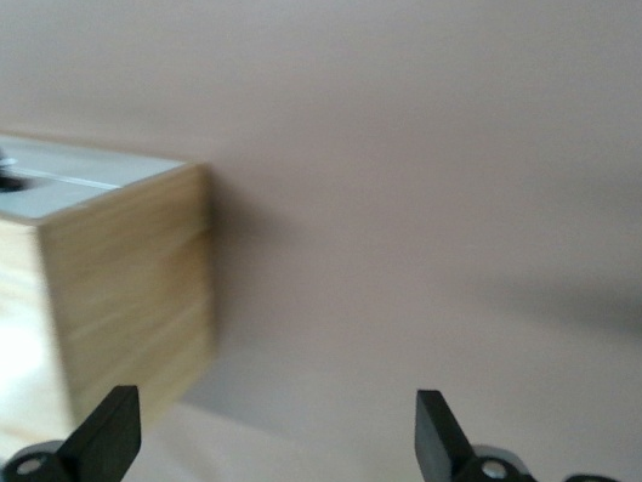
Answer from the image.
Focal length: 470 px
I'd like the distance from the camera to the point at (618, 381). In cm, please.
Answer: 41.5
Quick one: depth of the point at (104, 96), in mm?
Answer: 507
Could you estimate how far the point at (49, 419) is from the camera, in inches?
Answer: 15.0
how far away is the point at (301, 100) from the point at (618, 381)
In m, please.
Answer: 0.374
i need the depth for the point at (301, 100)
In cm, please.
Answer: 42.5
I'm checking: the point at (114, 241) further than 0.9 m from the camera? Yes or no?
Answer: No
